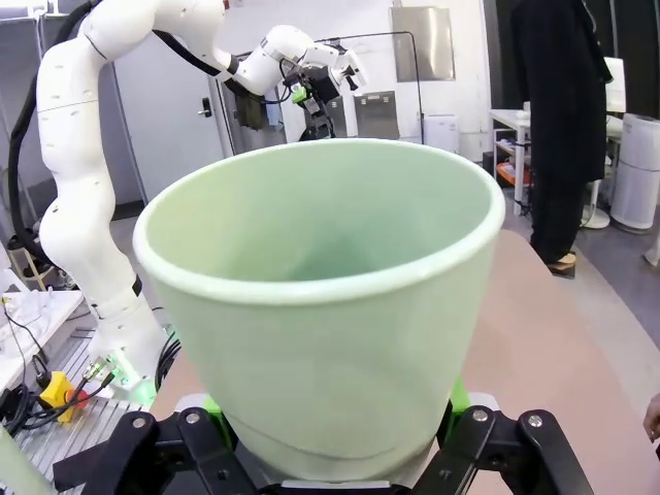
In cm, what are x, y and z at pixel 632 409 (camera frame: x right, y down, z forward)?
(33.6, 17.3, 30.2)

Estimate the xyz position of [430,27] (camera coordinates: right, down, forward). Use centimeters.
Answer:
(94.9, -229.0, 316.8)

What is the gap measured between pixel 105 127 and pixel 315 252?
492.6 cm

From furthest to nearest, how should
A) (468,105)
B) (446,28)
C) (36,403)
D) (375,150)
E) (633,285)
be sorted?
1. (468,105)
2. (446,28)
3. (633,285)
4. (36,403)
5. (375,150)

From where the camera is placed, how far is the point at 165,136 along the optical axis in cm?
367.9

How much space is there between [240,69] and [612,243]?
2.565 meters

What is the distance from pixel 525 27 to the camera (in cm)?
154.7

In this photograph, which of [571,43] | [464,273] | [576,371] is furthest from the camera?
[571,43]

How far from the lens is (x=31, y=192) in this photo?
2347 millimetres

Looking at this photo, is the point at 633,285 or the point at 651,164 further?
the point at 651,164

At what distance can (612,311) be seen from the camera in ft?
5.162

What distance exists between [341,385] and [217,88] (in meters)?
4.015

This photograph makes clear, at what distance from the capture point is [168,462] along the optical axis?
0.090 meters

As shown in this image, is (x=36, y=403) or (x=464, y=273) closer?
(x=464, y=273)

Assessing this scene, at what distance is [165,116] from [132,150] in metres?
0.600

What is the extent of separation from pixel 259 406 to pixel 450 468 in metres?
0.047

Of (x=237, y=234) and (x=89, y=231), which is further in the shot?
(x=89, y=231)

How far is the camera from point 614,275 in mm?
1818

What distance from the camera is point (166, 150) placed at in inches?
147.80

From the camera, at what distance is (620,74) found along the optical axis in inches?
75.32

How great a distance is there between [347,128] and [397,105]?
1.879 ft

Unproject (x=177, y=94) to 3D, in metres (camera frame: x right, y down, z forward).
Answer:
(-1.661, -1.719, 3.465)

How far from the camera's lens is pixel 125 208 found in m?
4.247
